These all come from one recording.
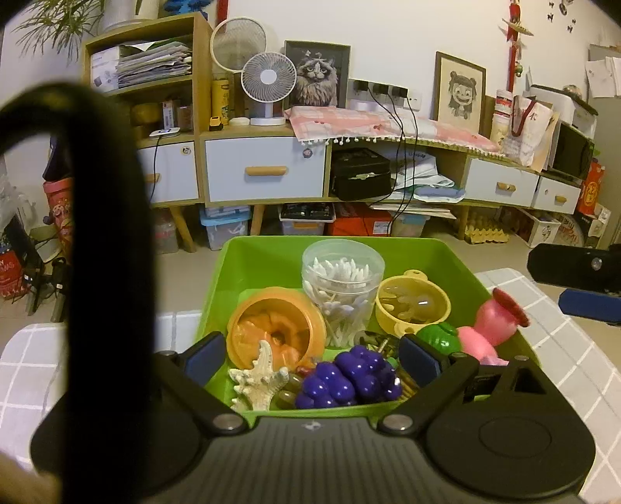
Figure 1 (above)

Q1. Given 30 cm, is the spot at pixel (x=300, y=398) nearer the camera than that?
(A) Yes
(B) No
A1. (A) Yes

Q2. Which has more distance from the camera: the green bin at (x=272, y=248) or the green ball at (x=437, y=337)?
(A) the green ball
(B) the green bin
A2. (B) the green bin

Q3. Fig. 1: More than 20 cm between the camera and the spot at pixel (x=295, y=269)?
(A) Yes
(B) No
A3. (A) Yes

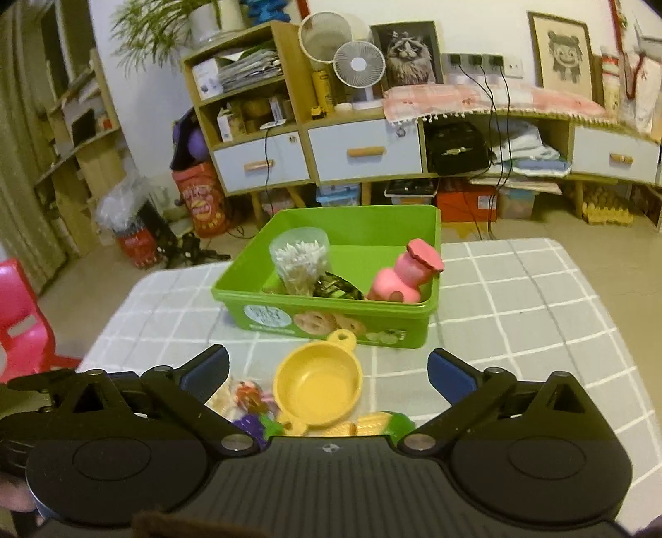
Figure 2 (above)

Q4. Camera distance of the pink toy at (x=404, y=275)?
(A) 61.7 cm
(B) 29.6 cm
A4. (B) 29.6 cm

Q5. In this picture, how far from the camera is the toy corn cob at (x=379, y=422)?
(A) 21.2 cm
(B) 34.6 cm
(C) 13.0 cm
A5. (A) 21.2 cm

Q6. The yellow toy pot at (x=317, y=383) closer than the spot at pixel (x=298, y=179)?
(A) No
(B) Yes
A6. (B) Yes

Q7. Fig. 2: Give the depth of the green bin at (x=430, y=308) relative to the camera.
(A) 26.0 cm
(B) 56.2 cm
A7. (A) 26.0 cm

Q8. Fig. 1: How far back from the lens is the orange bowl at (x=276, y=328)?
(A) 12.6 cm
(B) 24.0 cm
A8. (B) 24.0 cm

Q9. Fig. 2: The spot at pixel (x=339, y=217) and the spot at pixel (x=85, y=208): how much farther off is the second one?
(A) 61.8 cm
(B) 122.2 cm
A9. (B) 122.2 cm

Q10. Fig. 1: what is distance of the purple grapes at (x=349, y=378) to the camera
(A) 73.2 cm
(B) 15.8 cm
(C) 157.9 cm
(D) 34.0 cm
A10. (B) 15.8 cm

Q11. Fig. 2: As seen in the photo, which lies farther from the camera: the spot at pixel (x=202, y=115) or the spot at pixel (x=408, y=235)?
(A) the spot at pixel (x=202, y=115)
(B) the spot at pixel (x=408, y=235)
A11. (A) the spot at pixel (x=202, y=115)

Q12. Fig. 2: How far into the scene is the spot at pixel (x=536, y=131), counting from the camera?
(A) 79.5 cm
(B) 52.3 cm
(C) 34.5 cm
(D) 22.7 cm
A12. (A) 79.5 cm

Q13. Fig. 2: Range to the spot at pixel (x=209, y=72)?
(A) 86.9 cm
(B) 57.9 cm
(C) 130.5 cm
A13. (A) 86.9 cm

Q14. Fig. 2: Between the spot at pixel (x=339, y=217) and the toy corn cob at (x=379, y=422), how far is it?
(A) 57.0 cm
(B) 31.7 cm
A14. (B) 31.7 cm

